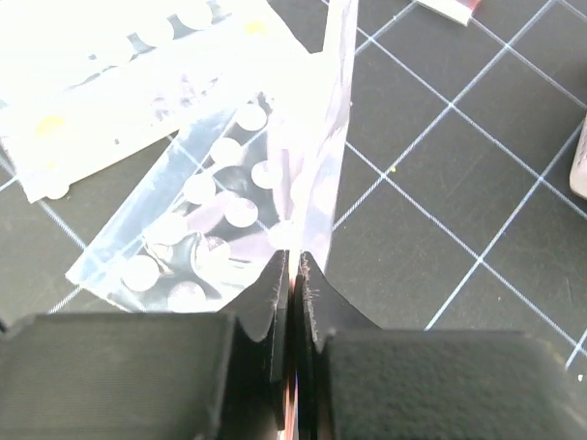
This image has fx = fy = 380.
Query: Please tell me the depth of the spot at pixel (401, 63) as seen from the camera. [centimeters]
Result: 36.9 cm
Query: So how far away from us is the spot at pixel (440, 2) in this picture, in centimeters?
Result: 39.5 cm
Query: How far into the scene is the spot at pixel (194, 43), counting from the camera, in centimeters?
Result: 34.8 cm
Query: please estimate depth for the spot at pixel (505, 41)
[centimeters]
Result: 39.2 cm
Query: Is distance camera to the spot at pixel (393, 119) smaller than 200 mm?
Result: Nope
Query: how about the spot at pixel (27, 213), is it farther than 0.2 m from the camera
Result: Yep
